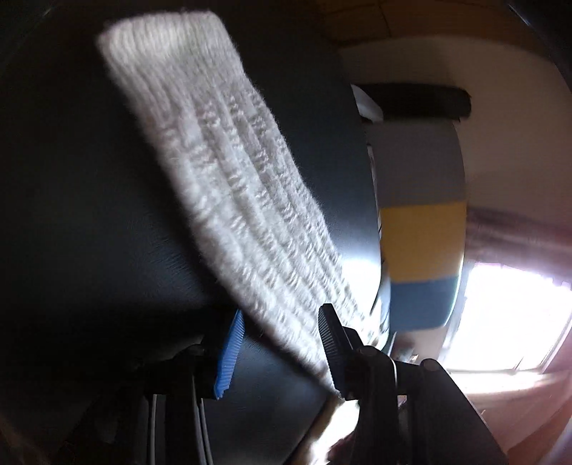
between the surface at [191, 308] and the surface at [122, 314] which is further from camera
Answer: The surface at [191, 308].
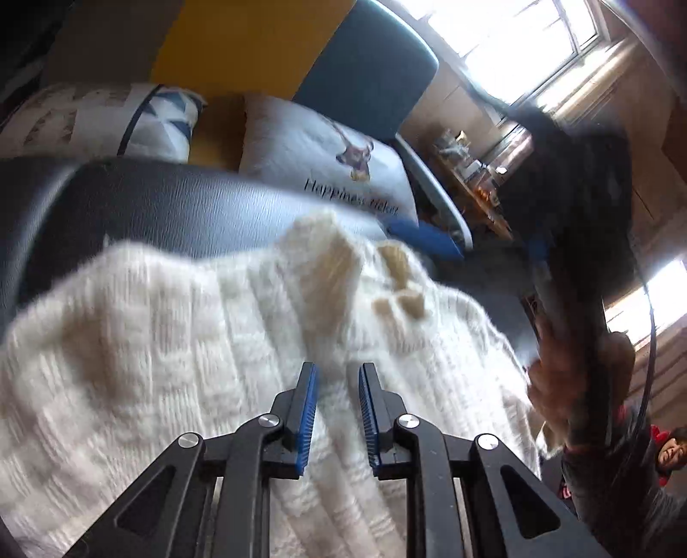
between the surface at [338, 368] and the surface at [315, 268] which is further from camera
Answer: The surface at [315, 268].
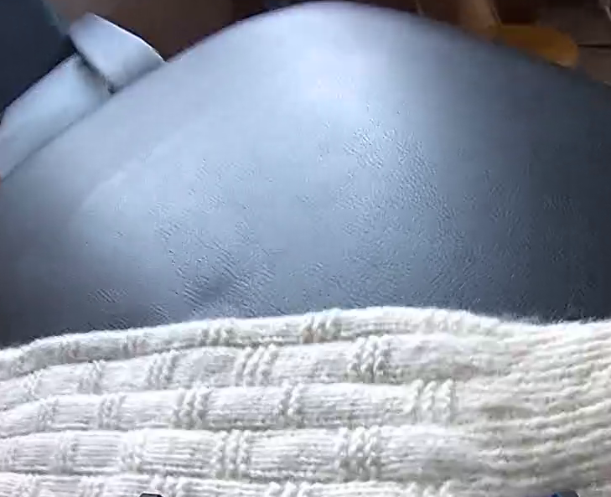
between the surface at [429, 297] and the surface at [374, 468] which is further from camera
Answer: The surface at [429, 297].
